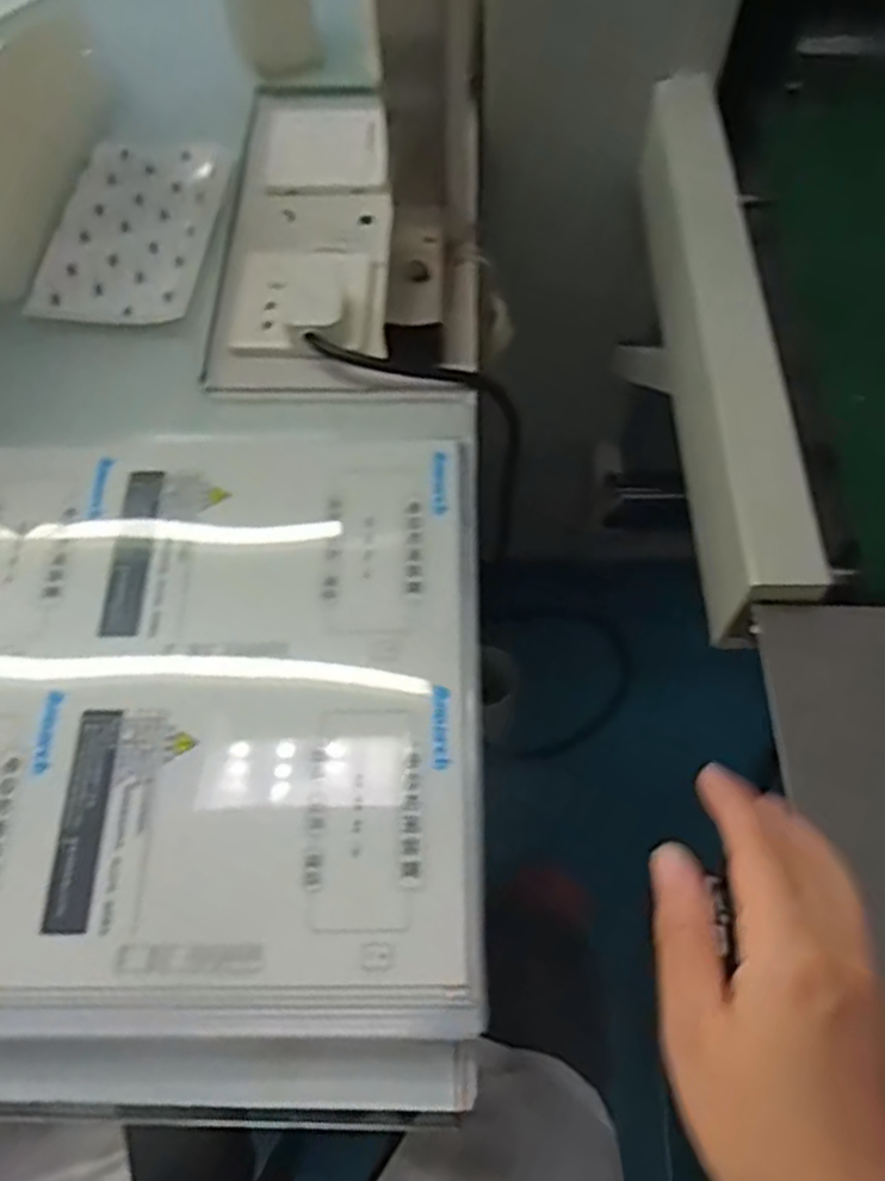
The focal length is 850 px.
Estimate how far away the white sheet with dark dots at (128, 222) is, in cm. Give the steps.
Opposite edges: (26, 315), (231, 154)
Physical size: about 17.7 cm
Apparent size = sqrt((231 - 26)^2 + (315 - 154)^2) = 261 px
Distance from the camera = focal length * physical size / apparent size = 850 * 17.7 / 261 = 57.6 cm
